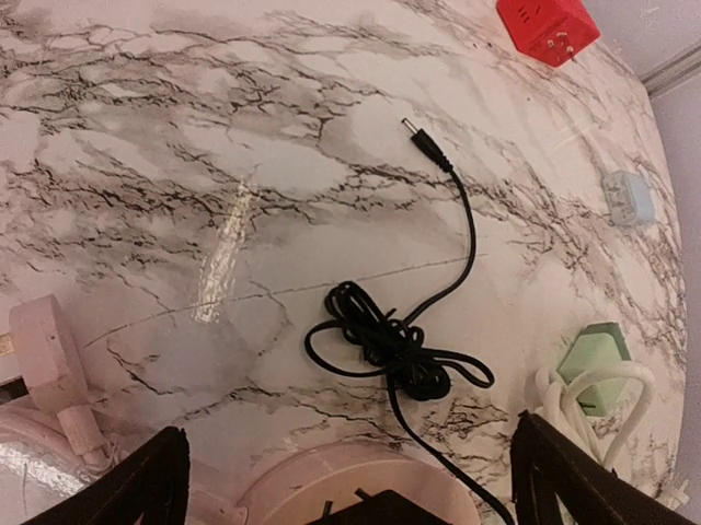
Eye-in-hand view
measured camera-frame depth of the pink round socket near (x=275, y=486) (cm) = 11.0
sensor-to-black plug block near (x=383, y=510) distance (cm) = 10.4
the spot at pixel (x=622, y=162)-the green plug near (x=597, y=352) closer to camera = green plug near (x=597, y=352)
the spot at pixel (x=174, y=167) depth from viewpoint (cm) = 14.0
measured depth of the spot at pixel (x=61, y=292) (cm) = 11.3
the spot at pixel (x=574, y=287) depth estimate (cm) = 21.3
